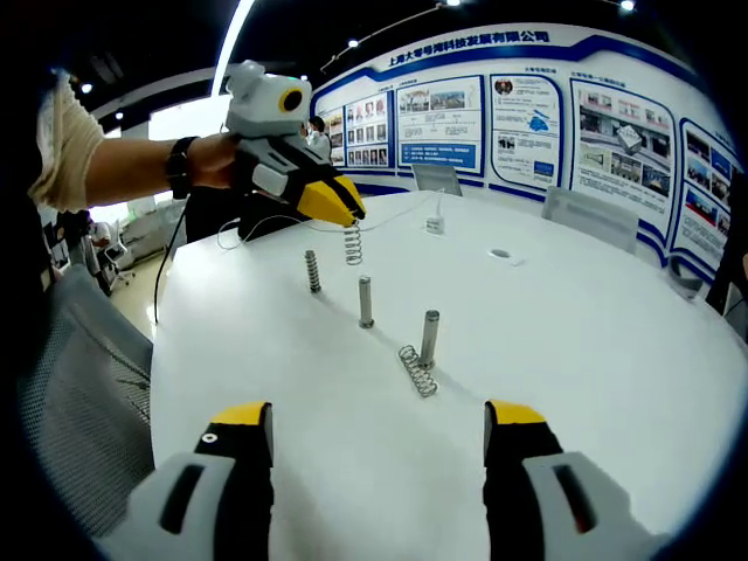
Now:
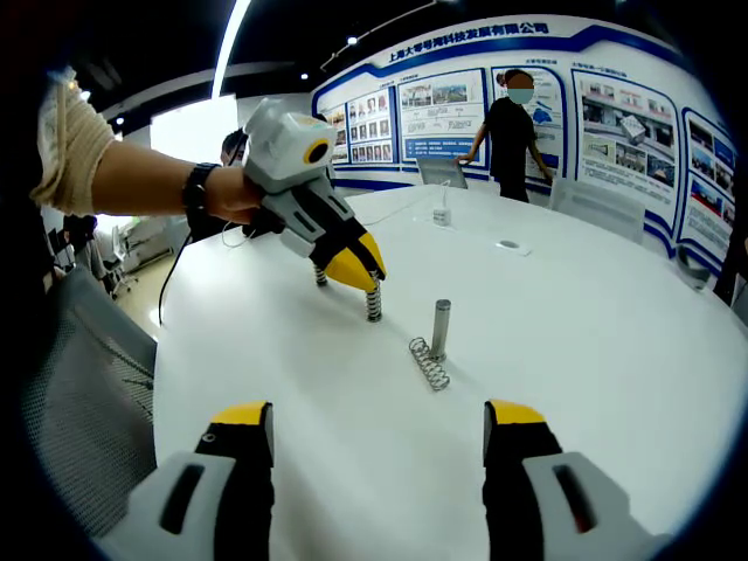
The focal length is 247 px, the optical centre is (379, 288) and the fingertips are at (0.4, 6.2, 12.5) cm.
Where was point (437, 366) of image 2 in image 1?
[425, 373]
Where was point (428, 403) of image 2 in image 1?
[417, 409]
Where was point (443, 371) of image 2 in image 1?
[431, 378]
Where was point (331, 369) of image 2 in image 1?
[324, 374]
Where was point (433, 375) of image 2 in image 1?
[421, 382]
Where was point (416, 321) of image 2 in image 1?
[405, 331]
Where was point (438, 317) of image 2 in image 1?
[427, 327]
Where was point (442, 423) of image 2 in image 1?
[431, 428]
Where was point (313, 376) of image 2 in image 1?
[307, 380]
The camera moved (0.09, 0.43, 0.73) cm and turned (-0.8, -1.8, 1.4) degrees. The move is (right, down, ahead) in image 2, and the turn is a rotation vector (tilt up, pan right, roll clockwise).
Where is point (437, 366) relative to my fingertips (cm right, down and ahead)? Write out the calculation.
In image 1: (425, 373)
Lens distortion: small
Without the rotation = (425, 373) rotated by (0.8, 1.8, -1.4) degrees = (435, 368)
Parallax in x = 435 - 437 = -2 px, too small to triangulate
Depth by eye: about 18.9 cm
Right of the camera: about 4.7 cm
Down from the camera: about 6.3 cm
Offset = (right, down, depth) - fingertips = (4.7, 6.3, 18.9) - (0.4, 6.2, 12.5) = (4.3, 0.1, 6.4) cm
Would closing now pinch that exact spot? no
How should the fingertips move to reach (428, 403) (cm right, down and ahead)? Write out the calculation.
In image 1: (417, 409)
Lens distortion: small
Without the rotation = (417, 409) rotated by (0.8, 1.8, -1.4) degrees = (428, 404)
Parallax in y = 404 - 403 = 1 px, too small to triangulate
Depth by eye: about 16.7 cm
Right of the camera: about 3.7 cm
Down from the camera: about 8.6 cm
Offset = (right, down, depth) - fingertips = (3.7, 8.6, 16.7) - (0.4, 6.2, 12.5) = (3.3, 2.4, 4.2) cm
Would closing now pinch that exact spot? no
